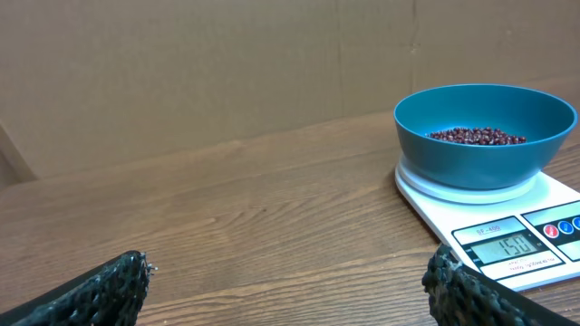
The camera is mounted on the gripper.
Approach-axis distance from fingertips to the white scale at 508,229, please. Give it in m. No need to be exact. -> 0.15 meters
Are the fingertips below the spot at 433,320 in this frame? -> no
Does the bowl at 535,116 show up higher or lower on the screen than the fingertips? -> higher
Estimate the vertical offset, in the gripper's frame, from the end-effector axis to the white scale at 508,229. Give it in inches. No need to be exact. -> down 4 inches
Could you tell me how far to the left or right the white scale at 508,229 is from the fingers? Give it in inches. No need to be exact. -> right 8 inches
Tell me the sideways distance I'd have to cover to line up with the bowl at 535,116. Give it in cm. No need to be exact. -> right 27 centimeters
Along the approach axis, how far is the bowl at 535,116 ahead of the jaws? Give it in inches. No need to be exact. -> 10 inches
